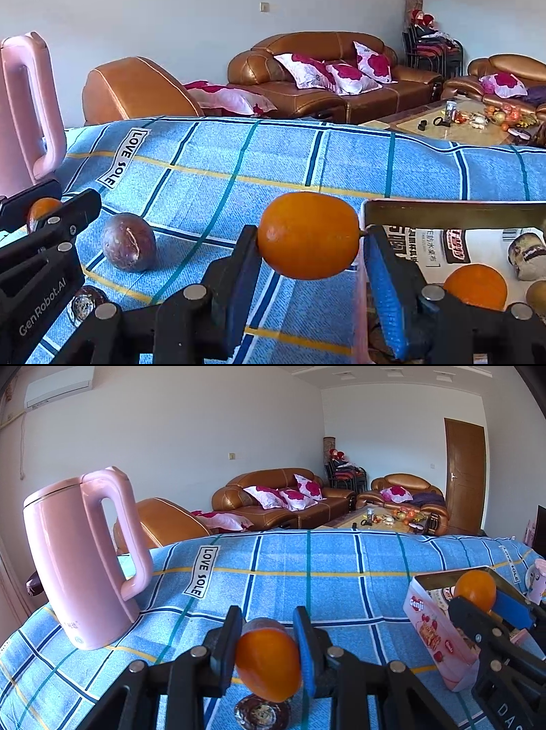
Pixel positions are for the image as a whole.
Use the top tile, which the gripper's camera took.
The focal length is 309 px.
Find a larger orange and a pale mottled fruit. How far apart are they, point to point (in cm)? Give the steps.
Larger orange: pixel (307, 236), depth ≈ 10.3 cm
Pale mottled fruit: pixel (529, 257), depth ≈ 18.5 cm
Gap across the image ≈ 17.9 cm
Depth gap = 18.5 − 10.3 = 8.2 cm
Straight-line distance = √(gap across the image² + depth gap²) = √(17.9² + 8.2²) = 19.7 cm
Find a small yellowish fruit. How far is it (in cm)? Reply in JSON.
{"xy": [542, 296], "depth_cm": 15.7}
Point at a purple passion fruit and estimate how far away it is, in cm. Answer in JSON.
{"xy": [127, 242], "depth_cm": 19.1}
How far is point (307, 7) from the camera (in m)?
2.814
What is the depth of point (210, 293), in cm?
7.4
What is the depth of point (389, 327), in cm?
7.3
